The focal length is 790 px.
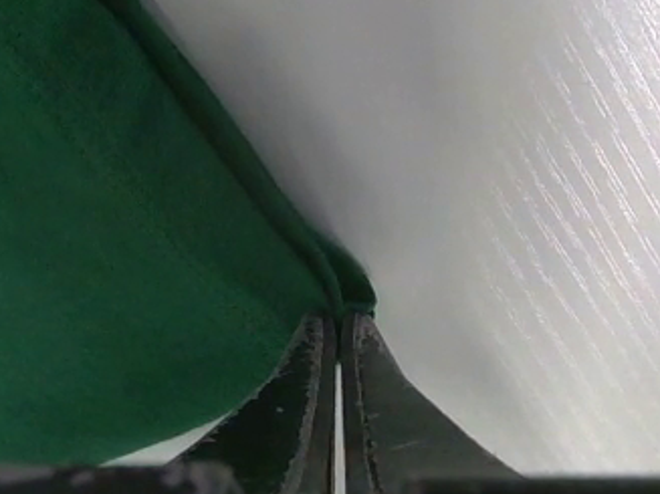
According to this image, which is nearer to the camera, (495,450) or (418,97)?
(418,97)

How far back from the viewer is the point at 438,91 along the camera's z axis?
0.436 ft

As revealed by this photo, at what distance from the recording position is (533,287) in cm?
14.4

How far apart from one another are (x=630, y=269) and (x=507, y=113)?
35 mm

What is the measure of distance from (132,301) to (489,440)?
8.1 centimetres

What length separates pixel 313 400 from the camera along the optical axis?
0.332 feet

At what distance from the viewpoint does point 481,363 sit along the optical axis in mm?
154

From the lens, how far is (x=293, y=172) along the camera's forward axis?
14.7cm

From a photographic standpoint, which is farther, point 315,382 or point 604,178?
point 604,178

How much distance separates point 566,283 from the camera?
14.2 cm

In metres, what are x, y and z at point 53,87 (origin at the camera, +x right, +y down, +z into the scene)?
(-0.053, -0.031, 0.152)

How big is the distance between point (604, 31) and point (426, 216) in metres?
0.04

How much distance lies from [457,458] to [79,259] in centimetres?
11.3

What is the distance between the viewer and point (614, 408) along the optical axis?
15.0 centimetres

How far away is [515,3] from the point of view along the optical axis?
12.3 centimetres

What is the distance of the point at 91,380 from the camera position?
0.19 m

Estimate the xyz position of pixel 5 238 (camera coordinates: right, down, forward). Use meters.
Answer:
(-0.071, -0.002, 0.173)

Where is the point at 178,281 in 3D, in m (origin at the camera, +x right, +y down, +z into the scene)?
(-0.032, 0.007, 0.166)

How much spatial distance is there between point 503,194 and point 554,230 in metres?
0.01

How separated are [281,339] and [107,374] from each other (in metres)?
0.05

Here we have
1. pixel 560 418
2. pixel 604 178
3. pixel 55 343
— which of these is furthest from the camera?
pixel 55 343

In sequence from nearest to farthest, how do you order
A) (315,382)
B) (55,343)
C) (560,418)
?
(315,382) → (560,418) → (55,343)
